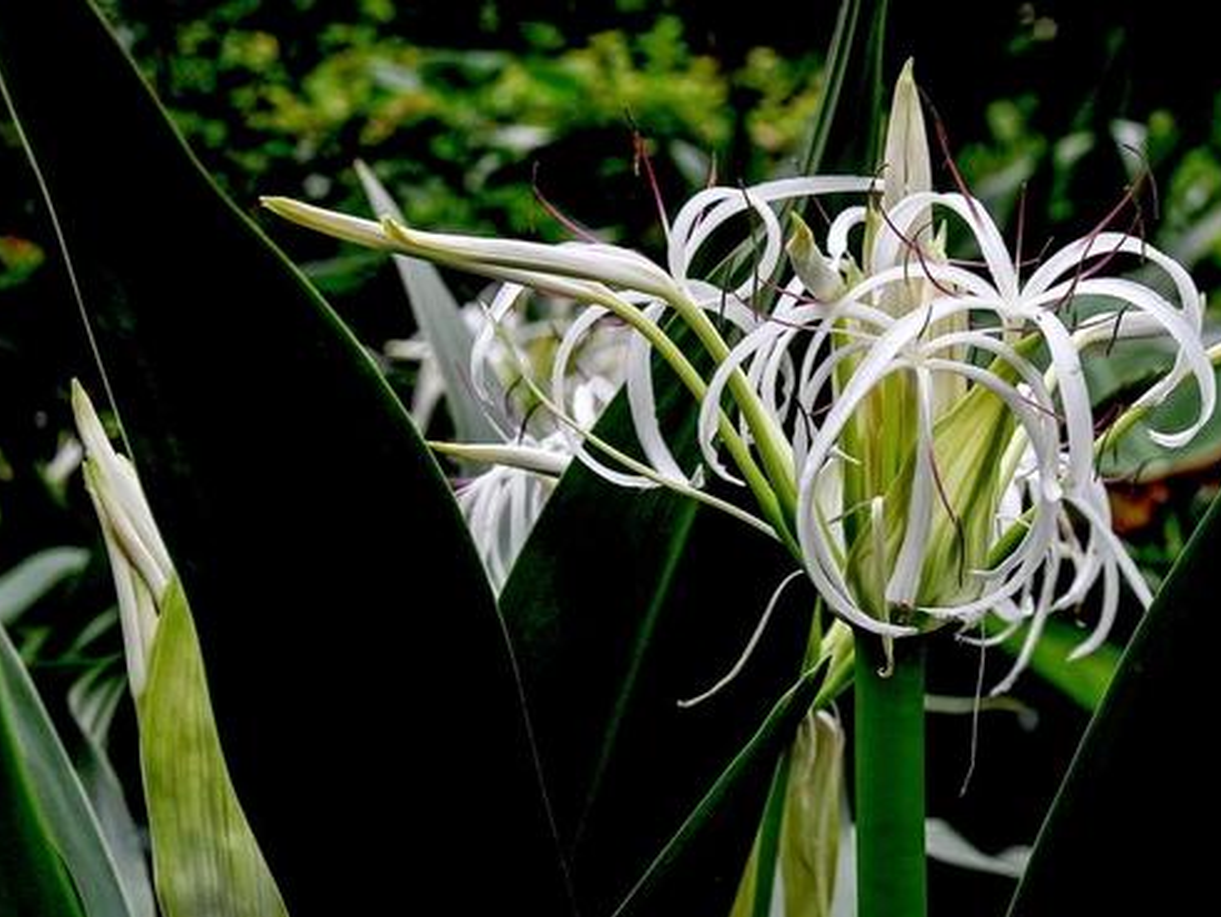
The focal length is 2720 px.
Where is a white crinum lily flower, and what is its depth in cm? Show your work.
Location: (873, 382)
Opposite edges: (267, 203), (1179, 442)
Apparent span = sqrt((1179 - 267)^2 + (442 - 203)^2) = 943 px
Actual span: about 21.9 cm
Depth = focal length * actual span / apparent span = 2720 * 21.9 / 943 = 63.2 cm
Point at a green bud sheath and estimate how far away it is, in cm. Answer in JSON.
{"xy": [200, 818], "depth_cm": 66.9}
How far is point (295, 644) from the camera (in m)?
0.611
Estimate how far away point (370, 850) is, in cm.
62.7
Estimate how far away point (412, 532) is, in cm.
61.2
